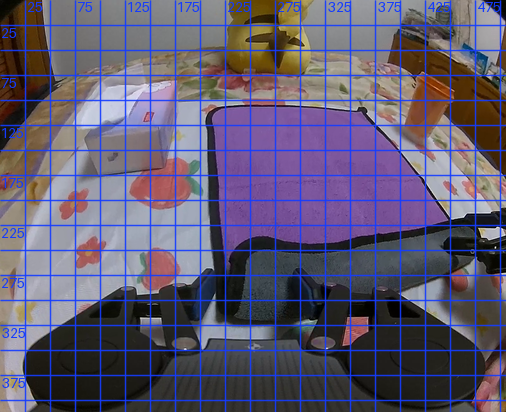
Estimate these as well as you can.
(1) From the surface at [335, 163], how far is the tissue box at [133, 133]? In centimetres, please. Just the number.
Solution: 24.0
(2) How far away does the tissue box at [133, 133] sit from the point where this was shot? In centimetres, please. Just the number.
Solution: 21.1
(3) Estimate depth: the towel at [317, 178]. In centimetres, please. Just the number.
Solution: 25.9
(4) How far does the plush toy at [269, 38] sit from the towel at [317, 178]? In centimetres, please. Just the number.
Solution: 44.5
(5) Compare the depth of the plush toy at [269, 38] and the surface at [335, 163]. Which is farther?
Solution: plush toy at [269, 38]
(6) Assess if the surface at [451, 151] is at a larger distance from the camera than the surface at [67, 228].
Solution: Yep.
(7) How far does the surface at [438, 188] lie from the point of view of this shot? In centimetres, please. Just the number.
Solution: 28.8
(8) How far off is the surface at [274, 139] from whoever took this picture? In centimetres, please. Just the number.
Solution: 29.9
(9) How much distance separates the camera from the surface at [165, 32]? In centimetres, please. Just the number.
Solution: 107.4
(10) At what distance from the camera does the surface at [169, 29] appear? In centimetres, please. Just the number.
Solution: 106.0
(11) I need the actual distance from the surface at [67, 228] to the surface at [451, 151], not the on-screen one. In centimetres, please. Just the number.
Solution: 74.9
